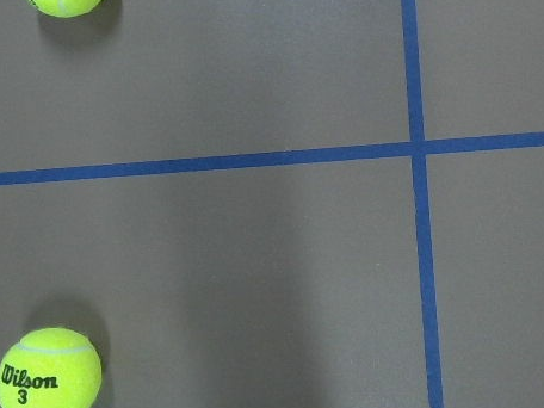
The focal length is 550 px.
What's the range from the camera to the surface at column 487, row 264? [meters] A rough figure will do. The camera is 0.39 meters from the surface at column 487, row 264.
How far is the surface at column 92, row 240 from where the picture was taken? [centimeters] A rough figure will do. Looks like 42 centimeters.
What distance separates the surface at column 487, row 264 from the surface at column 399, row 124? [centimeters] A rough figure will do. My estimate is 12 centimeters.
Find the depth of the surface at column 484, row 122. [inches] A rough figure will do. Roughly 15 inches from the viewpoint.
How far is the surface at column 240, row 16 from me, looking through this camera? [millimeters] It's 408 millimeters away.
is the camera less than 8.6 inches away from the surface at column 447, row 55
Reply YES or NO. NO.
